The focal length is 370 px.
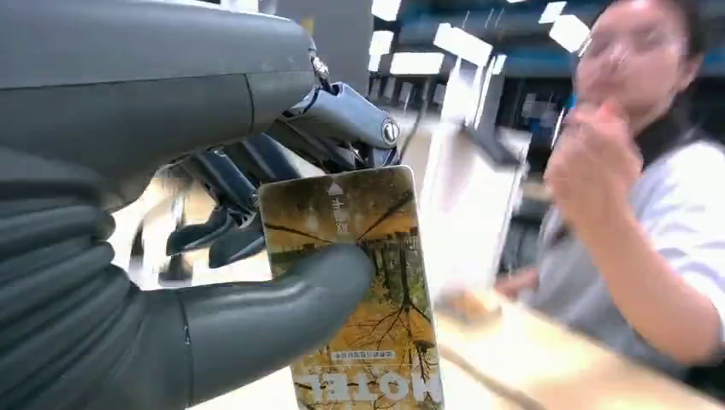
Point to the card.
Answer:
(396, 295)

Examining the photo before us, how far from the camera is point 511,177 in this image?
1.588 feet

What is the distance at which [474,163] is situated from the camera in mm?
435
